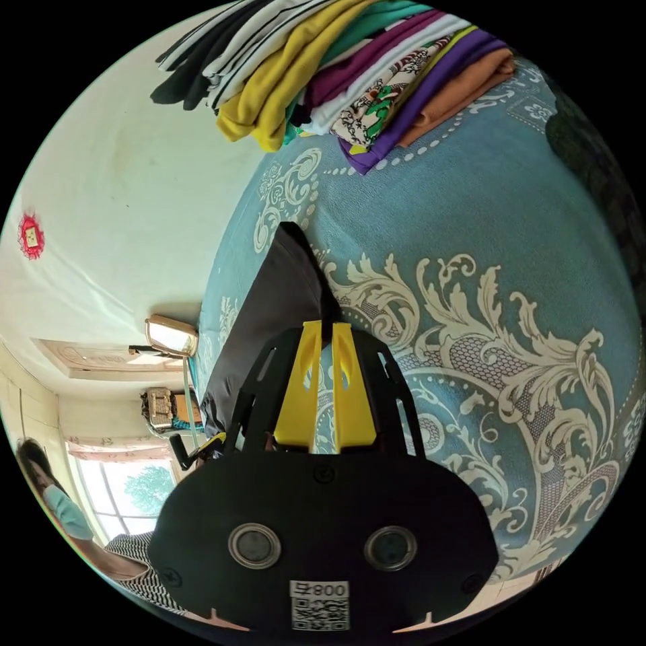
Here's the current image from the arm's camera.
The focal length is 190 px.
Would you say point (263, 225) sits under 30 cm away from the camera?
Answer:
Nope.
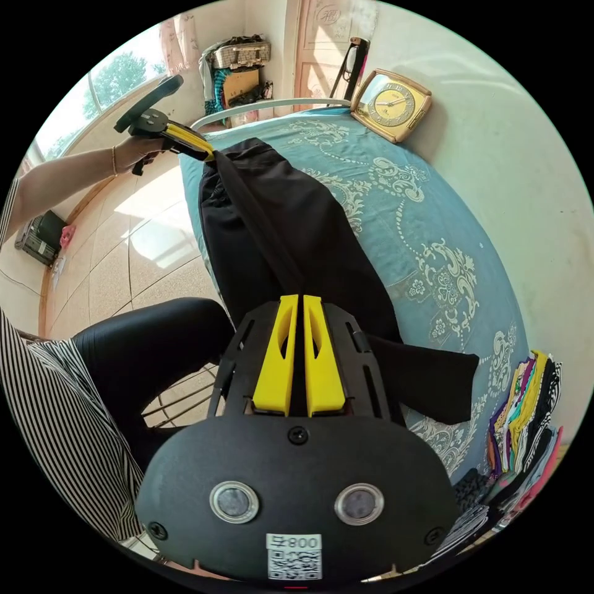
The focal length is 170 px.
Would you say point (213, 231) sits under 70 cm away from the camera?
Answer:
Yep.
